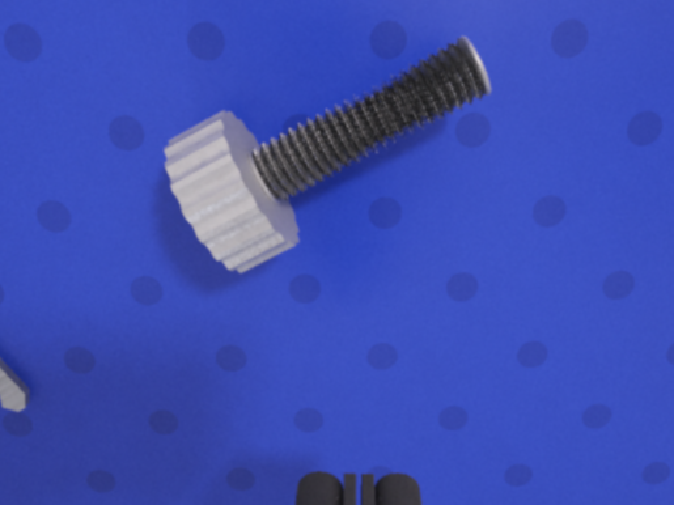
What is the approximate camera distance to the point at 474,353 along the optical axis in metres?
0.145

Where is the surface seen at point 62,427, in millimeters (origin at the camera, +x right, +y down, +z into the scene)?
(-69, 44, 152)

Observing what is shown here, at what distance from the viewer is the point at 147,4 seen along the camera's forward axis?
115 mm

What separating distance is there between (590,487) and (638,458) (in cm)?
1.4

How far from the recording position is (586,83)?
0.397 feet

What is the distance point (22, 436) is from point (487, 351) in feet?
0.387

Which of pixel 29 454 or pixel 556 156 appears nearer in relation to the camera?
pixel 556 156

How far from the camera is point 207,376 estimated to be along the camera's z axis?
0.146 m

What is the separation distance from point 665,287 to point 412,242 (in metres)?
0.060

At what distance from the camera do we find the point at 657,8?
116mm

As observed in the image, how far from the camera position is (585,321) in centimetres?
14.2

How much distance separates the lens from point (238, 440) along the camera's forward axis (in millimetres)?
153

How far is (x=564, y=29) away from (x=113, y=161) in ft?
0.318

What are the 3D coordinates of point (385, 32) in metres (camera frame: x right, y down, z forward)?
(0.010, -0.044, 0.117)

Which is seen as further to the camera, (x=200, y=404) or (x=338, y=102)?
(x=200, y=404)

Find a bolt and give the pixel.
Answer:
(257, 181)

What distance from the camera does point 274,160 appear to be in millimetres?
108
